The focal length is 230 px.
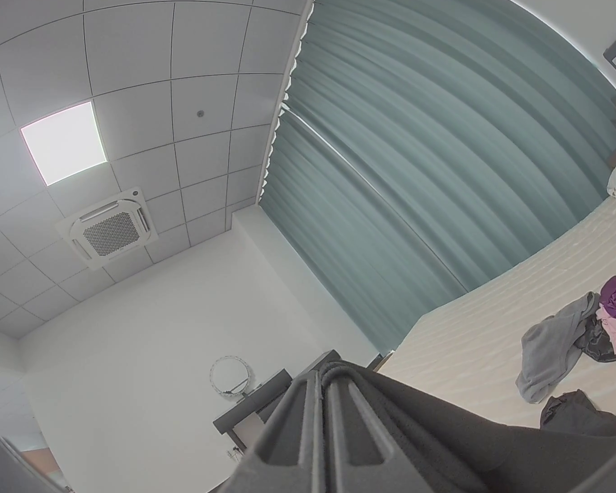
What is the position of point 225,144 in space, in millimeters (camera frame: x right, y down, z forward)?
(-893, -1104, 2356)

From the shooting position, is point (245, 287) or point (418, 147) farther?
point (245, 287)

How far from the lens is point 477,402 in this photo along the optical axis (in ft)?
1.67

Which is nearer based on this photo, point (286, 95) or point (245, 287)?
point (286, 95)

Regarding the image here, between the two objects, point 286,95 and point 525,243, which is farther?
point 286,95

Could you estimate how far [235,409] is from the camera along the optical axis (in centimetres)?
210.7

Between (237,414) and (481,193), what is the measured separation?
2960mm

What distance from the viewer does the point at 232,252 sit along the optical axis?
3.46 m

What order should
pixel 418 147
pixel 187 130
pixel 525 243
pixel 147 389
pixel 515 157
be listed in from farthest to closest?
1. pixel 147 389
2. pixel 187 130
3. pixel 418 147
4. pixel 525 243
5. pixel 515 157

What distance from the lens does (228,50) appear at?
5.041 feet

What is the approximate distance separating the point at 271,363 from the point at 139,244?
7.298 feet

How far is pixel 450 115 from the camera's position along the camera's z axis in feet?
4.12

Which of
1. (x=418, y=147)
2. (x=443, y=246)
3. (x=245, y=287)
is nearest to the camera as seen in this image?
(x=418, y=147)

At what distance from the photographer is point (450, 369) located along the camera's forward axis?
777 mm

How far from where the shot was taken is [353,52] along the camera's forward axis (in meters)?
1.52

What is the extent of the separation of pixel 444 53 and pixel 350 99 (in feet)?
2.76

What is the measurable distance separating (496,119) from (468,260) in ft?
3.35

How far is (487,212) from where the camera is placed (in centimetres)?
133.3

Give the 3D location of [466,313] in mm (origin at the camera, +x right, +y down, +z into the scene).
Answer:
(877, 368, 1104)

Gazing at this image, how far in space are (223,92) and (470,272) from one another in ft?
8.54

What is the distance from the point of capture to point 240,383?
8.346 ft

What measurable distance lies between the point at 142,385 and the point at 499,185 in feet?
12.99

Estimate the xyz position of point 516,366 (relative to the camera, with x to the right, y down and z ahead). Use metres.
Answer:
(0.618, 0.352, 0.489)
